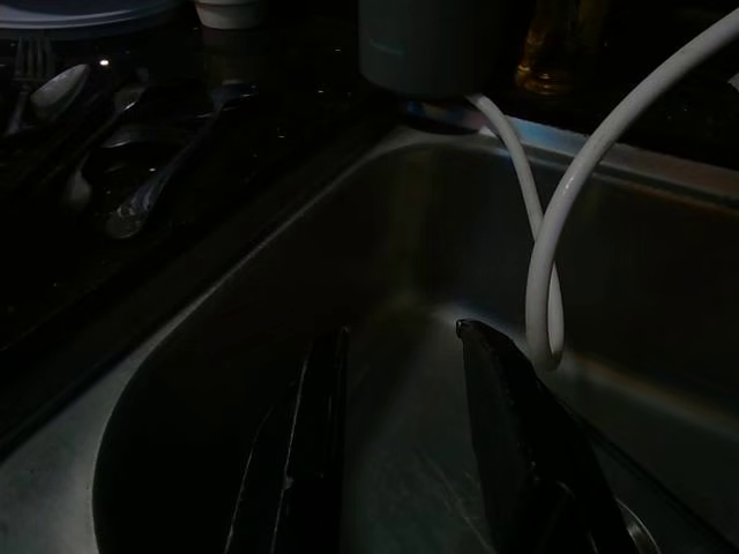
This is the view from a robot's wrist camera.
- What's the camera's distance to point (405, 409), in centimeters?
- 41.0cm.
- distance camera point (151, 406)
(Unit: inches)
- 8.3in, roughly.
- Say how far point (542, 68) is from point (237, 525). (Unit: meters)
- I get 0.384m.
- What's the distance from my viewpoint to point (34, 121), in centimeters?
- Close to 27.3cm.
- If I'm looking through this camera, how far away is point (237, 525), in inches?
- 2.4in.
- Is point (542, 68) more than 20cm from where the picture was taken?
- yes
